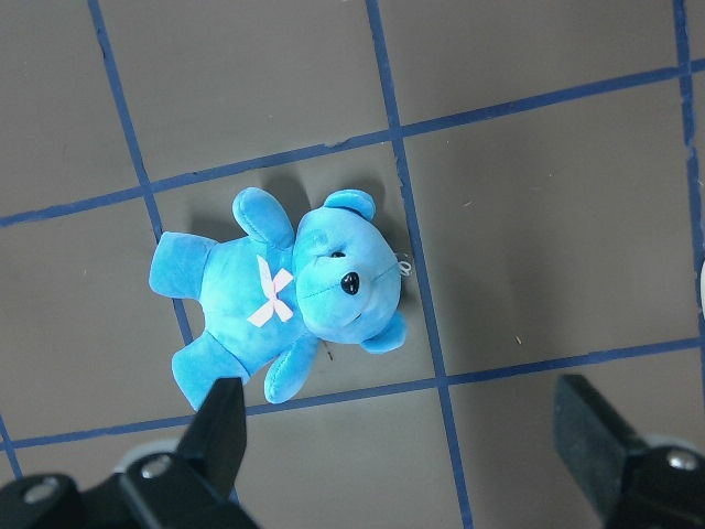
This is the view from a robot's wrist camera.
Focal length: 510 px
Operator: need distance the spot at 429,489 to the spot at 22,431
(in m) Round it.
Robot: about 0.42 m
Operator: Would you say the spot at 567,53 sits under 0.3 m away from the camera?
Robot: no
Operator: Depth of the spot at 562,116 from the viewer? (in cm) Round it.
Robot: about 43 cm
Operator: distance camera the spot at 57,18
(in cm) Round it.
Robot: about 46 cm
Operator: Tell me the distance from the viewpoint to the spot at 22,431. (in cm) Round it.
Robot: about 52 cm
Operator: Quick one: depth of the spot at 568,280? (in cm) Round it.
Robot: about 45 cm
